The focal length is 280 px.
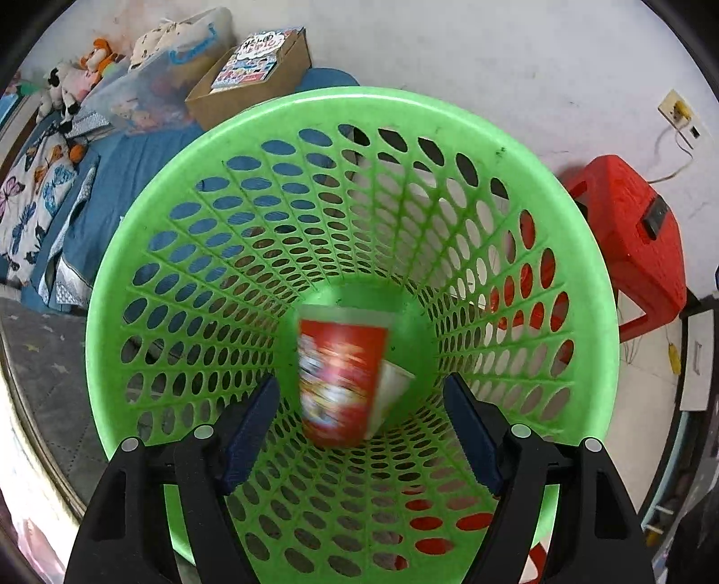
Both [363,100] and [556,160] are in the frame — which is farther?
[556,160]

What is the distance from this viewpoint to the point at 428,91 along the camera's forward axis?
1.705 ft

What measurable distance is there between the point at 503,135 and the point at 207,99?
0.582 m

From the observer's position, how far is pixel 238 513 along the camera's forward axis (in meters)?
0.121

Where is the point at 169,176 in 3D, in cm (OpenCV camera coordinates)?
(-10.5, -7.2, 11.5)

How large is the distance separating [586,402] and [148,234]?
9.55 inches

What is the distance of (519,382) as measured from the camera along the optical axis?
0.137 metres

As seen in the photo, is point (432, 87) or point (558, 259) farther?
point (432, 87)

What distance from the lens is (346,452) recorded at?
0.231 meters

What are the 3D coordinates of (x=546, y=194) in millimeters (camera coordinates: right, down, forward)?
(89, -53, 102)

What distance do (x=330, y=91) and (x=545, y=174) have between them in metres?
0.114

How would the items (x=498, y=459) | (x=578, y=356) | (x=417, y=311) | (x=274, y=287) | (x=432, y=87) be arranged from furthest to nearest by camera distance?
(x=432, y=87) > (x=417, y=311) > (x=274, y=287) > (x=578, y=356) > (x=498, y=459)

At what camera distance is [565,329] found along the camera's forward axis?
107 mm

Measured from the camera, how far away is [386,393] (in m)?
0.258

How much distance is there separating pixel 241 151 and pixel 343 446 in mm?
249

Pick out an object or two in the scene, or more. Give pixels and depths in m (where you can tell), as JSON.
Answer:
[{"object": "green perforated basket", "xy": [561, 251], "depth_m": 0.105}, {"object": "white cup", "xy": [396, 391], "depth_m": 0.263}, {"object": "red printed paper cup", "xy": [339, 377]}]

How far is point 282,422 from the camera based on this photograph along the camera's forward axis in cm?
24.3

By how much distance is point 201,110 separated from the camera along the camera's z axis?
1.340 ft
